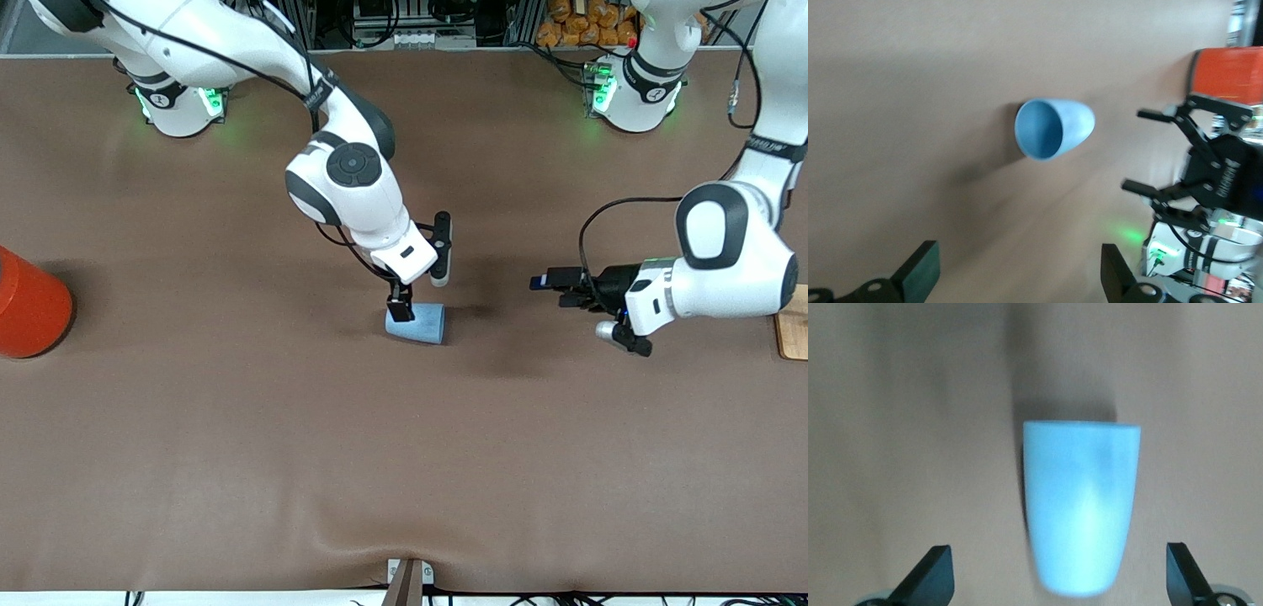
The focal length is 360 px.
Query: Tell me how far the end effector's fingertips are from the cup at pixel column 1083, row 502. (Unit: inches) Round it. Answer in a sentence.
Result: The gap between the jaw tips and the cup at pixel column 1083, row 502 is about 2in.
